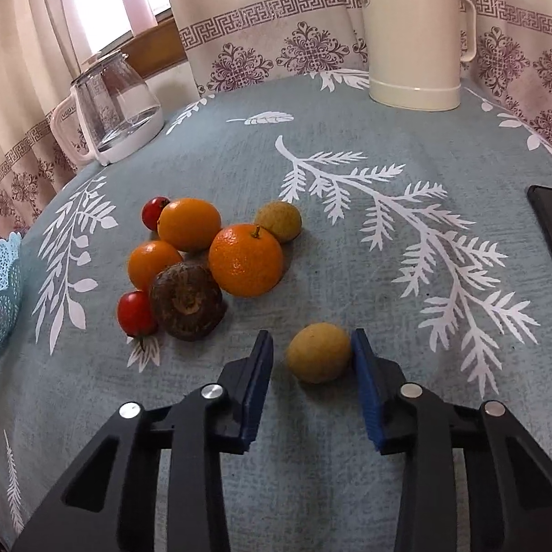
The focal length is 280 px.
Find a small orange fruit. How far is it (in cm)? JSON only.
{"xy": [246, 256], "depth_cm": 13.6}
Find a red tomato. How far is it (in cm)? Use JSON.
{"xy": [136, 320], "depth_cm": 13.9}
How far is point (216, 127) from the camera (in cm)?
33.6
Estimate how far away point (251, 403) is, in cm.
7.9
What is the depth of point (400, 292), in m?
0.140
